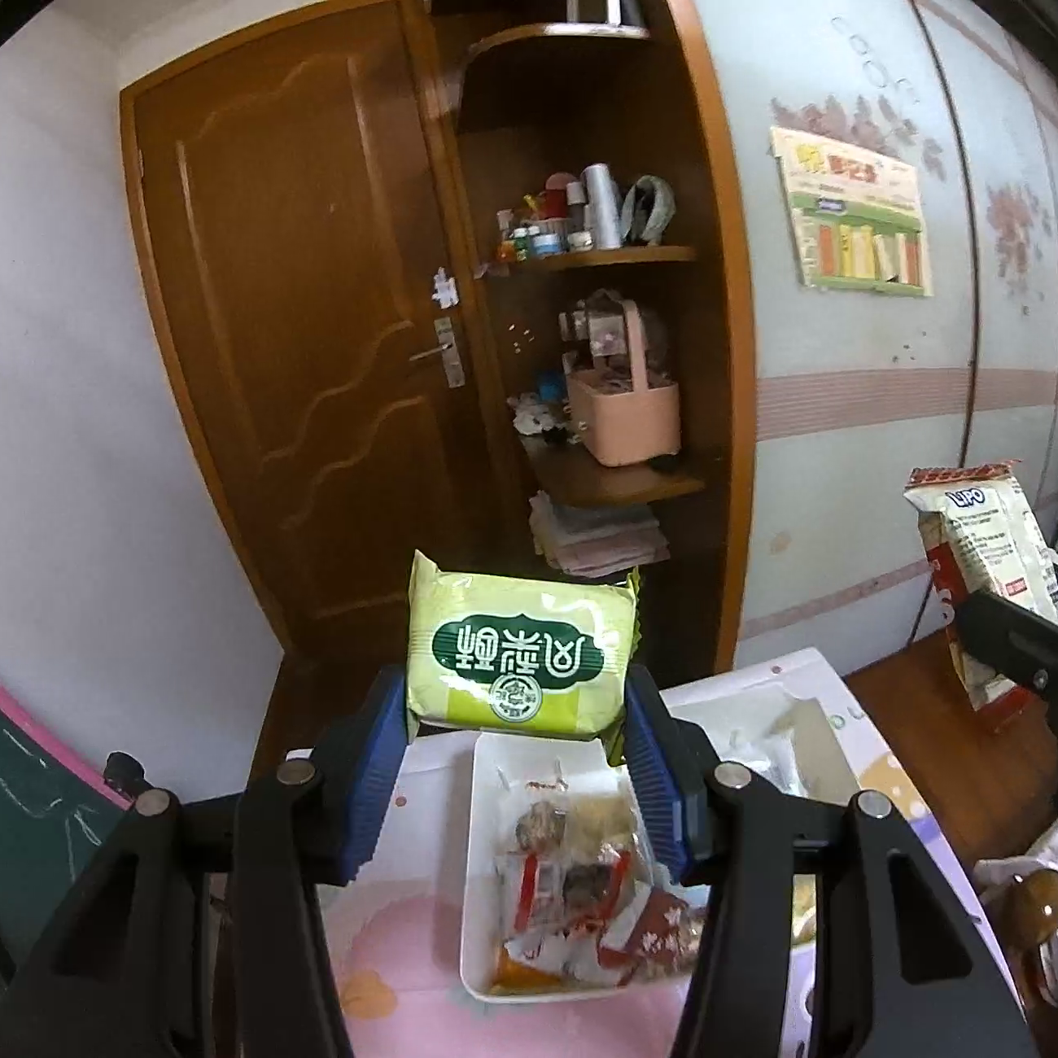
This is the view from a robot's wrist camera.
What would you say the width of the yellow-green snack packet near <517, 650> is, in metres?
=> 0.035 m, roughly.
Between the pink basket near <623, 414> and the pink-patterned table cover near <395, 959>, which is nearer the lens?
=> The pink-patterned table cover is closer to the camera.
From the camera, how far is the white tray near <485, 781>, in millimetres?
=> About 407 mm from the camera.
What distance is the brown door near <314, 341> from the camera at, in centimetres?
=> It's about 117.6 cm away.
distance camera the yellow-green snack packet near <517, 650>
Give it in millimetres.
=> 110 mm, roughly.
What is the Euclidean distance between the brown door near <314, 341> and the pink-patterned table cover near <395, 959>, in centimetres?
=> About 131.7 cm.
